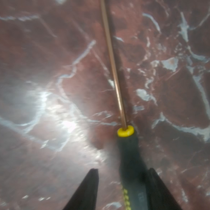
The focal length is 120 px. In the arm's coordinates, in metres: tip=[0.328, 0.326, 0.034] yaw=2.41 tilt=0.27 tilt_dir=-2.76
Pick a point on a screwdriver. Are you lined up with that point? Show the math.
Screwdriver: at (130, 158)
Where the gripper would land: (119, 157)
Gap right in the image ~ 0.011 m
Gap up in the image ~ -0.001 m
Image right, in the arm's axes = (cos(yaw), sin(yaw)) = (cos(2.41), sin(2.41)) = (-0.744, 0.668)
Image up, in the arm's axes = (-sin(yaw), cos(yaw)) = (-0.668, -0.744)
Move = gap right * image right + gap up * image up = 0.011 * (-0.744, 0.668) + (-0.001) * (-0.668, -0.744) = (-0.008, 0.008) m
Goal = tip + move = (0.328, 0.326) + (-0.008, 0.008) = (0.320, 0.334) m
Distance to move = sqrt((-0.008)**2 + 0.008**2) = 0.011 m
Lined up (within 0.02 m)? 0.011 < 0.02, so yes
